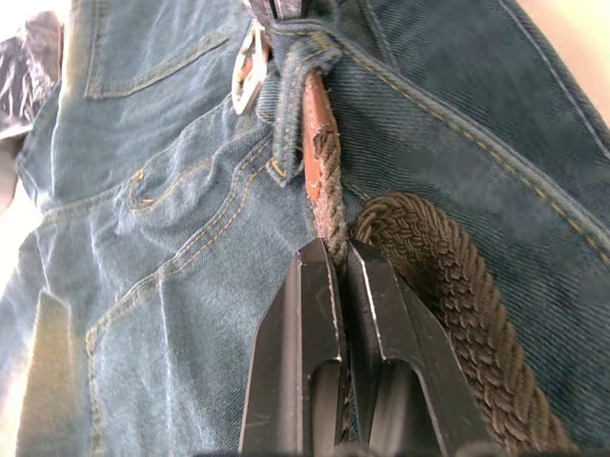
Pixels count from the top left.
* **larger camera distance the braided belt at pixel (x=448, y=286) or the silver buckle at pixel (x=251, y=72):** The silver buckle.
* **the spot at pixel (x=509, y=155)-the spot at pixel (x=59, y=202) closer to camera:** The spot at pixel (x=509, y=155).
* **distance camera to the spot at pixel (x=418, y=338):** 2.4 inches.
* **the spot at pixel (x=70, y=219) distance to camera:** 10.0 inches.
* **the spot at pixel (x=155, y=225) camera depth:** 7.5 inches.
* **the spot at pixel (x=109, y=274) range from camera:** 8.4 inches.
